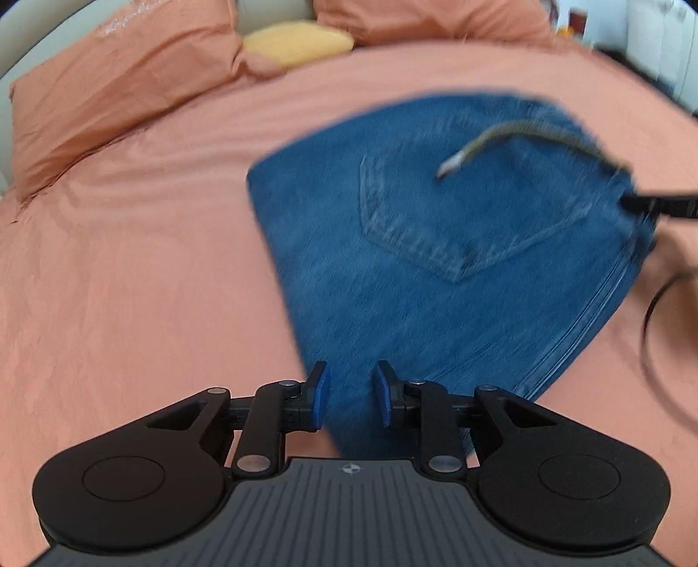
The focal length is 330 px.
Operator: Say which is nearer to the lens: the spot at pixel column 190, row 70 or the spot at pixel column 235, row 512.
A. the spot at pixel column 235, row 512
B. the spot at pixel column 190, row 70
Robot: A
Operator: The spot at pixel column 614, row 361 and the spot at pixel column 190, row 70: distance?
A. 240 mm
B. 422 mm
C. 742 mm
D. 1304 mm
Robot: C
Operator: how far away is the spot at pixel column 587, row 348 from the camera in this shot
A. 113 mm
B. 170 mm
Robot: B
Operator: Guess how far the spot at pixel column 313, row 311 is from the lens.
A. 95 mm
B. 185 mm
Robot: B
